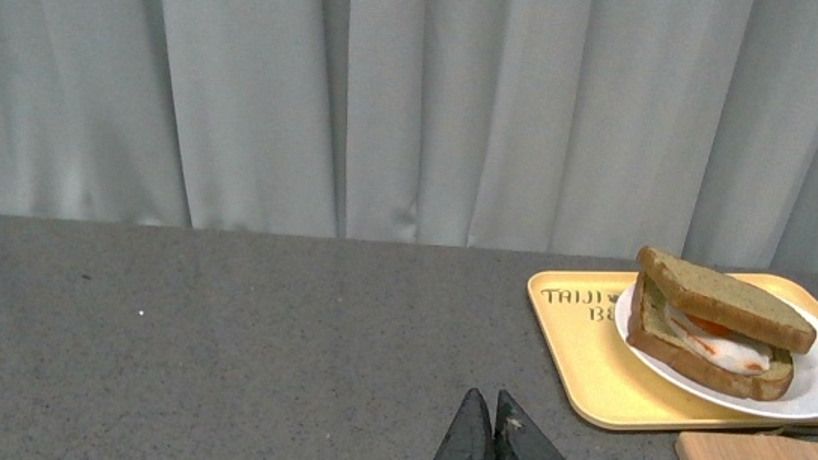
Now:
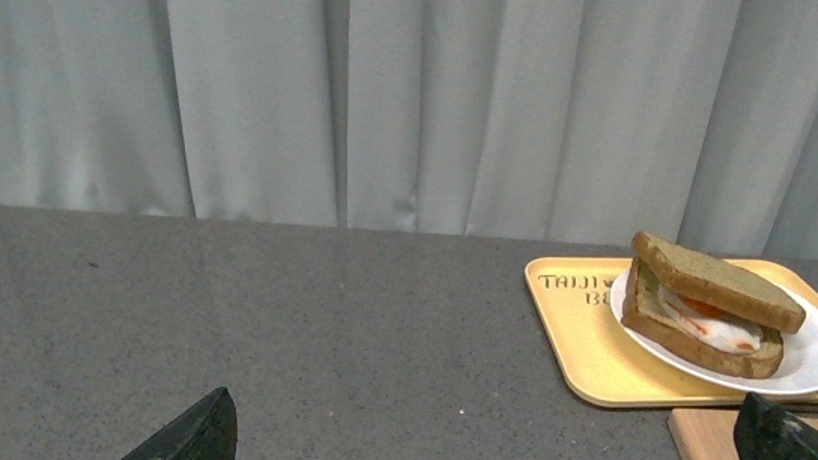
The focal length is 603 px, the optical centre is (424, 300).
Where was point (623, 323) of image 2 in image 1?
[628, 342]
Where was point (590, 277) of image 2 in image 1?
[594, 291]
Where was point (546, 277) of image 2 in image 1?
[549, 291]
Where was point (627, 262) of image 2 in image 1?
[632, 276]
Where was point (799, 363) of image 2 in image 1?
[809, 384]
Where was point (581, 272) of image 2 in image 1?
[585, 287]
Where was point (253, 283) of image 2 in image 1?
[249, 296]
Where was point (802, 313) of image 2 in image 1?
[812, 332]
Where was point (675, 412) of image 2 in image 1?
[683, 436]
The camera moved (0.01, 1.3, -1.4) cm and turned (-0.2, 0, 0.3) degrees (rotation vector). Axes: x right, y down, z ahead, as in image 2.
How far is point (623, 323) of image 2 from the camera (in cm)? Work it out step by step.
In image 1: (628, 342)
Lens distortion: small
With the camera's turn undone = (628, 342) rotated by (0.2, 0, -0.3) degrees = (628, 339)
Shift in y = 339 − 323 = 16 px
Pixels from centre = 339 − 300 = 39 px
Depth = (focal length × move down − pixels from centre × move ahead) / shift = (603 × 1.3 − 39 × (-1.4)) / 16 = (783.9 − (-54.6)) / 16 = 838.5 / 16 = 52.4 cm
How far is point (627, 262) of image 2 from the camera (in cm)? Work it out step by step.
In image 1: (632, 276)
Lens distortion: small
With the camera's turn undone = (632, 276) rotated by (0.2, 0, -0.3) degrees = (632, 273)
Shift in y = 273 − 262 = 11 px
Pixels from centre = 273 − 300 = -27 px
Depth = (focal length × move down − pixels from centre × move ahead) / shift = (603 × 1.3 − (-27) × (-1.4)) / 11 = (783.9 − 37.8) / 11 = 746.1 / 11 = 67.8 cm
